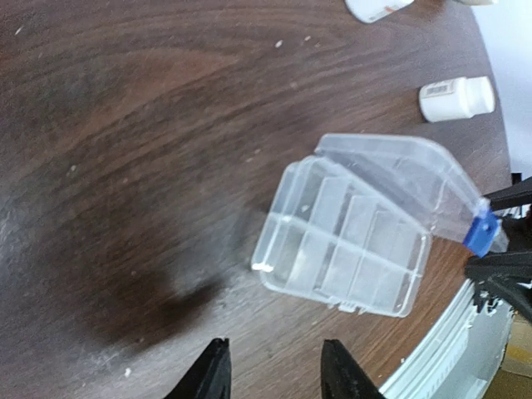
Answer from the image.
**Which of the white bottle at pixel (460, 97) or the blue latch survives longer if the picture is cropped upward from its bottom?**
The white bottle.

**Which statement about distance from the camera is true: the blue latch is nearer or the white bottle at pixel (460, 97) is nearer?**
The blue latch is nearer.

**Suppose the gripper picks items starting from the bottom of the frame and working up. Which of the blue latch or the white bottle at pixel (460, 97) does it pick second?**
The white bottle.

